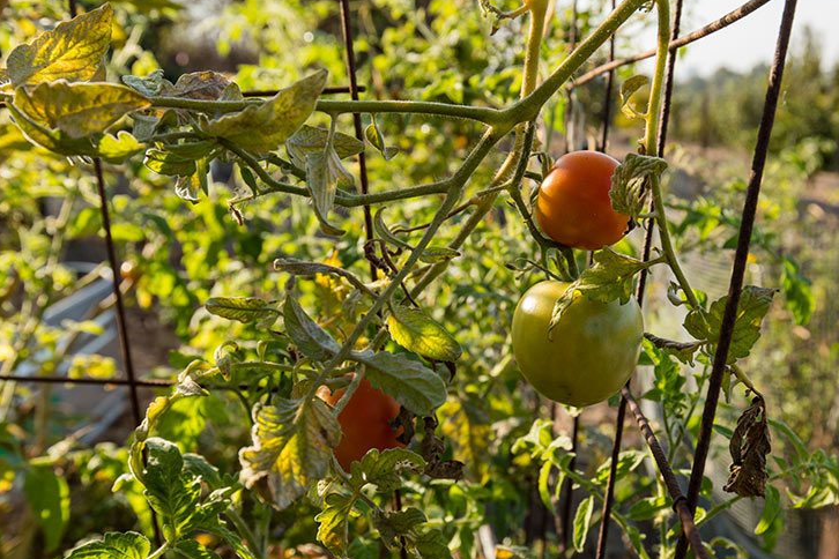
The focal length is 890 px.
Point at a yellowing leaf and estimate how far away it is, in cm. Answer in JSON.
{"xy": [78, 105], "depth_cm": 38.3}
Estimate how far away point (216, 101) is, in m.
0.417
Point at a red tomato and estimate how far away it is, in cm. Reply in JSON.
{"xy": [580, 202], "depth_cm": 48.4}
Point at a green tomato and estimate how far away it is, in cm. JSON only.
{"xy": [576, 344], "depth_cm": 46.9}
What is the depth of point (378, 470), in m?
0.476
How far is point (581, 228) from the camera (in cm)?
48.8
